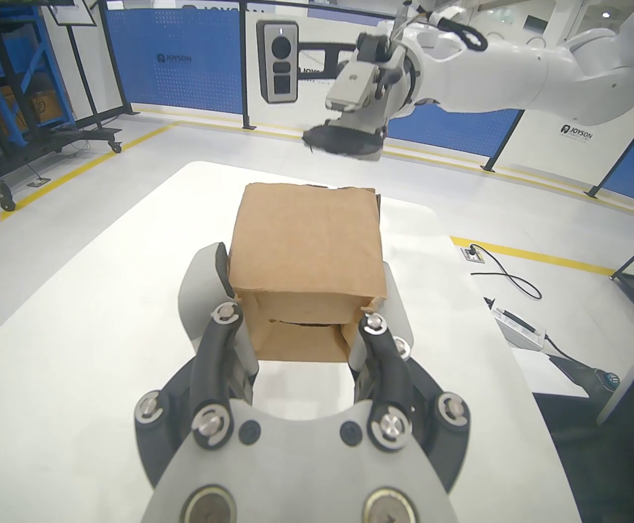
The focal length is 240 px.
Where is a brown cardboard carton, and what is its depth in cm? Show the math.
Pixel: (307, 256)
Edge pixels: (229, 271), (383, 274)
Size in the image = sqrt((383 - 229)^2 + (274 - 271)^2) = 154 px
Physical size: about 6.4 cm
Depth = focal length * physical size / size in the image = 240 * 6.4 / 154 = 10.0 cm
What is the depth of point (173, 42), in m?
2.270
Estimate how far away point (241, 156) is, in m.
2.165
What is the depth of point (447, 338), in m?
0.300
